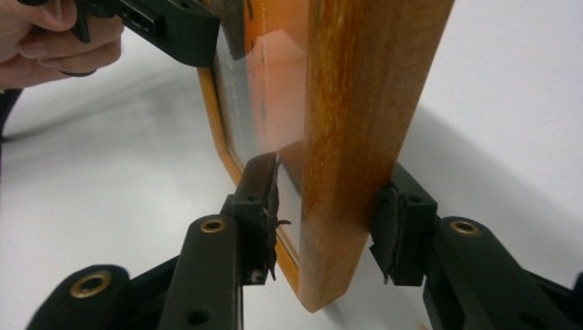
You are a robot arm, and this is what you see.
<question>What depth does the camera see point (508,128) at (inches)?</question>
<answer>~7.1 inches.</answer>
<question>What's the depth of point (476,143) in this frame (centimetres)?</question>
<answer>~18.0 centimetres.</answer>
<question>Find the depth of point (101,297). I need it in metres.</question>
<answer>~0.052 metres.</answer>
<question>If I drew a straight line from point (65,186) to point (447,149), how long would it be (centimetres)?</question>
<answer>~28.1 centimetres.</answer>
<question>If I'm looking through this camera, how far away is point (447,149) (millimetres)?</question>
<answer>~182 millimetres.</answer>
